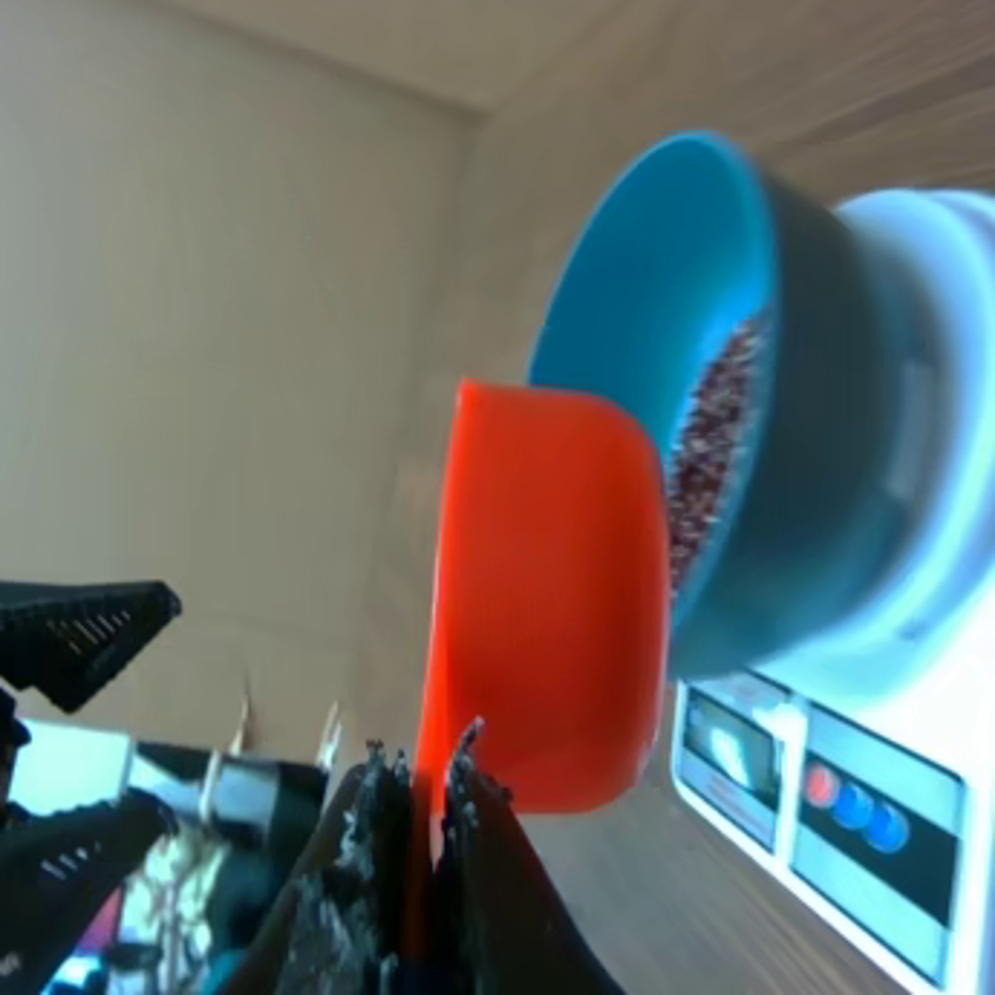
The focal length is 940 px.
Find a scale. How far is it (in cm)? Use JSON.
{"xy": [860, 751], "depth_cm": 27.0}
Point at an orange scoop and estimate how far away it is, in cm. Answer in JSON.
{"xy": [552, 575], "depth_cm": 11.0}
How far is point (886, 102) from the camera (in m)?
0.353
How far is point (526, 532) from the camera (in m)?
0.112
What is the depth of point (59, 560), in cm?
101.4
